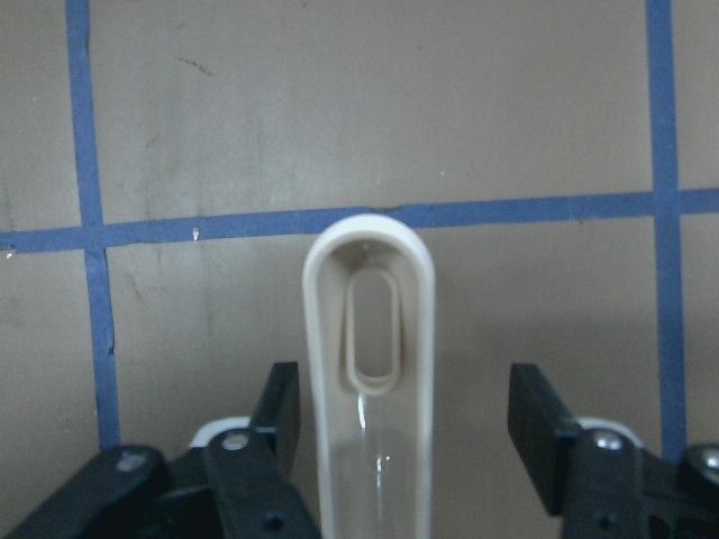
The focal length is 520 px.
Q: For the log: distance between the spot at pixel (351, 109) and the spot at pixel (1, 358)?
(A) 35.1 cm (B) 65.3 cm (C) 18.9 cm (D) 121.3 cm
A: C
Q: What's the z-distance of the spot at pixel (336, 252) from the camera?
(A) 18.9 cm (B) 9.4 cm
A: A
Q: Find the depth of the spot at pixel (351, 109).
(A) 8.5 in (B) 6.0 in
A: A
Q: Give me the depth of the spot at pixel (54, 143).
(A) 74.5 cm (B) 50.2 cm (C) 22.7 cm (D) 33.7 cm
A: C
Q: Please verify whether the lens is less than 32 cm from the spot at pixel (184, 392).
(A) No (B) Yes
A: B
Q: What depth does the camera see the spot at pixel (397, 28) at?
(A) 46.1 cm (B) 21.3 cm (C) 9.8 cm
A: B
